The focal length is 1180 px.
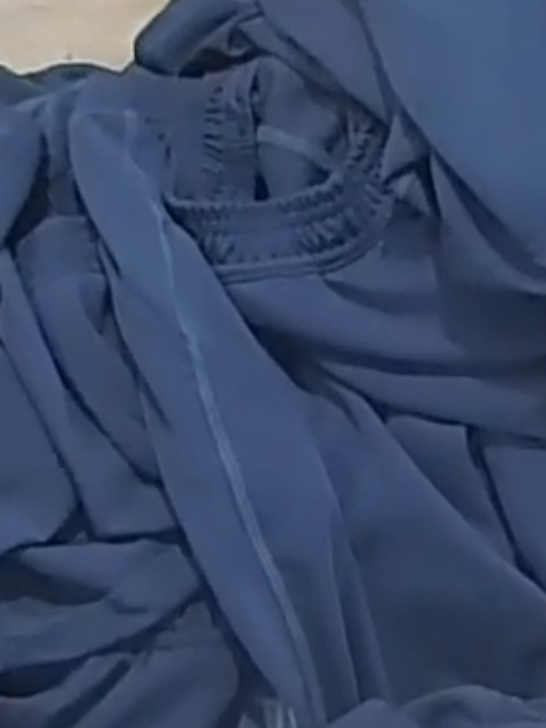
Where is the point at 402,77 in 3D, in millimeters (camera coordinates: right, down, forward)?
(53, -117, 480)

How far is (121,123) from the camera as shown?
0.562 metres

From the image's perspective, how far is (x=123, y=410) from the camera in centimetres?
48.9

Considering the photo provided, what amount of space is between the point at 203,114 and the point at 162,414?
0.167 metres

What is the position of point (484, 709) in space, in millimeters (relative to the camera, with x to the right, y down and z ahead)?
(83, 136, 457)

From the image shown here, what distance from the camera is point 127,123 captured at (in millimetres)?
563

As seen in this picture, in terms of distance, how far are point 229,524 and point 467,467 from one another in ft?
0.329

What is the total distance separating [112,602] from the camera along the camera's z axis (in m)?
0.465

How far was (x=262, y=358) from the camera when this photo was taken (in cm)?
48.8

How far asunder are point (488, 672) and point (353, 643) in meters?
0.056

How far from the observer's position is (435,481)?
0.482m

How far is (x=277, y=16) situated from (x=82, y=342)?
18.0 centimetres

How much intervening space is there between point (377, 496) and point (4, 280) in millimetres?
184

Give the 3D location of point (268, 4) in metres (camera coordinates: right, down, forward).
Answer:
(-0.002, -0.169, 0.561)

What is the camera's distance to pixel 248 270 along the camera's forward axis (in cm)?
50.9

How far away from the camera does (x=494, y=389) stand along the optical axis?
472 millimetres

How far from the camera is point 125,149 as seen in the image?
0.553 m

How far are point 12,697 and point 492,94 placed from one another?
300mm
